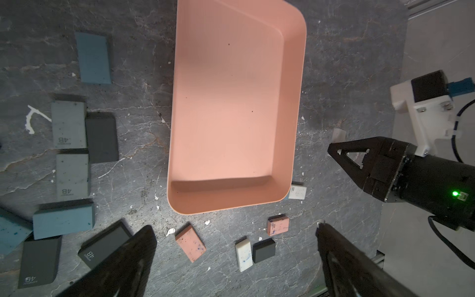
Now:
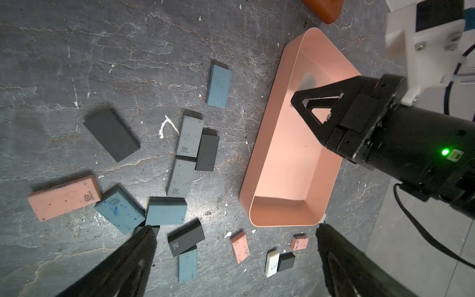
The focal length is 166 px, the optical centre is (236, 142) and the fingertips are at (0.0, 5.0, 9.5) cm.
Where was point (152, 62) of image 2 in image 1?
out of view
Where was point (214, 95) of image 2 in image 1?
[87, 69]
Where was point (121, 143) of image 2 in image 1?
out of view
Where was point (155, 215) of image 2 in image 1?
[46, 224]
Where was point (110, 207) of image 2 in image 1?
out of view
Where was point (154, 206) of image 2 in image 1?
[40, 214]
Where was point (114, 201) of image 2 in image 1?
out of view
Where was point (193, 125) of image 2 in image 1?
[67, 109]
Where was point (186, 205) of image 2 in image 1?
[94, 207]
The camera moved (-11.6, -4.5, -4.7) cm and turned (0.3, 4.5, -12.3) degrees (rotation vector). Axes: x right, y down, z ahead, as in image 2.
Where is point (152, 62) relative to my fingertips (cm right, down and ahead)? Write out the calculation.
Match in image 1: out of view, so can't triangulate
Depth: about 17.2 cm
Right of the camera: about -8.7 cm
Down from the camera: about -7.7 cm
From the fingertips = (right, down, depth) - fingertips = (-8.7, -7.7, 17.2) - (0.0, 5.0, 9.5) = (-8.7, -12.7, 7.7) cm
Between the fingers? no
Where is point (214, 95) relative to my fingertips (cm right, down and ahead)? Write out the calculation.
Match in image 1: (87, 69)
Lens distortion: small
Corrected for the turn = (87, 69) rotated by (-0.3, -4.5, 12.3) degrees = (83, 31)
Shift in x = 83 - 214 = -131 px
Pixels from centre = 83 - 236 = -153 px
Depth = (focal length * move right - pixels from centre * move ahead) / shift = (166 * (-11.6) - (-153) * (-4.7)) / (-131) = (-1925.6 - 719.1) / (-131) = -2644.7 / (-131) = 20.2 cm
Right of the camera: about -2.7 cm
Down from the camera: about -5.4 cm
From the fingertips = (right, down, depth) - fingertips = (-2.7, -5.4, 20.2) - (0.0, 5.0, 9.5) = (-2.7, -10.4, 10.7) cm
Between the fingers? no
